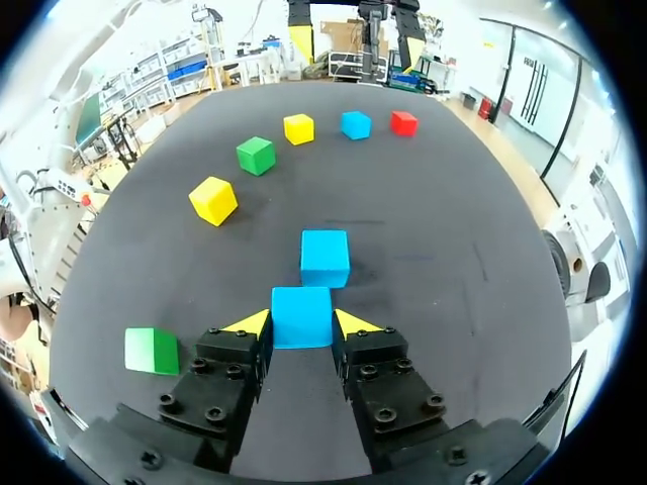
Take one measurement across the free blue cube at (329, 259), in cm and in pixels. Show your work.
Physical size ≈ 3.0 cm
Endpoints: (300, 259), (349, 259)
Size in pixels = 349 − 300 = 49 px
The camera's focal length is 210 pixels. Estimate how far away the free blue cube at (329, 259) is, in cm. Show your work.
Distance from the camera = focal length × physical size ÷ size in pixels = 210 × 3.0 ÷ 49 = 12.9 cm
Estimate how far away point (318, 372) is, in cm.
11.5
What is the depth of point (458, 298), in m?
0.137
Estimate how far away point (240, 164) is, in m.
0.243
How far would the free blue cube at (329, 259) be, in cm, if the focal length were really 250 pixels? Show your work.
Distance from the camera = focal length × physical size ÷ size in pixels = 250 × 3.0 ÷ 49 = 15.3 cm
